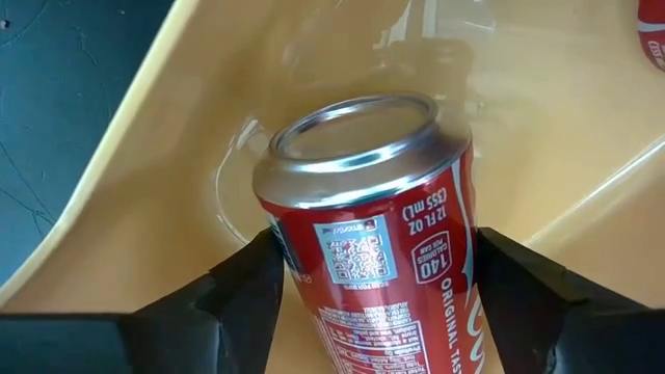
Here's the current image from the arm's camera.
Input: Where along the depth axis is point column 314, row 310, counting from the camera?
A) 3.5 centimetres
B) 2.2 centimetres
C) 9.3 centimetres
D) 5.7 centimetres
Output: C
Input: Tell me the distance from the viewpoint to point column 460, row 305.
A) 15.6 centimetres
B) 8.8 centimetres
C) 27.8 centimetres
Output: B
Input: How far is point column 538, row 166 from me, looking through this camera?
A) 13.3 centimetres
B) 27.0 centimetres
Output: A
Input: depth from camera for point column 22, row 70
A) 10.8 centimetres
B) 5.6 centimetres
Output: A
Input: Find the distance between point column 31, row 137 and point column 314, row 310.
A) 11.7 centimetres
B) 18.7 centimetres
Output: A
Input: How far is point column 31, row 137 from me, looking through this camera?
A) 5.4 centimetres
B) 26.0 centimetres
C) 11.8 centimetres
Output: C
